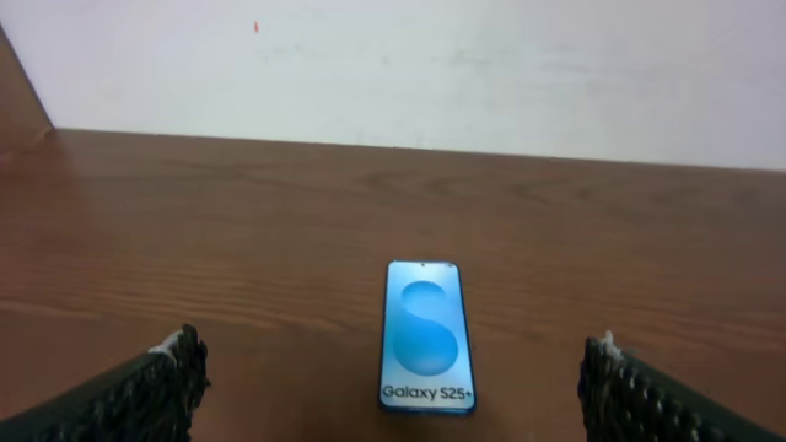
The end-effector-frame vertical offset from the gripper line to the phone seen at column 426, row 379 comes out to 17.9 cm down.
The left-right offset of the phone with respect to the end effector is 2.4 cm to the right.
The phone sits 31.5 cm from the camera.
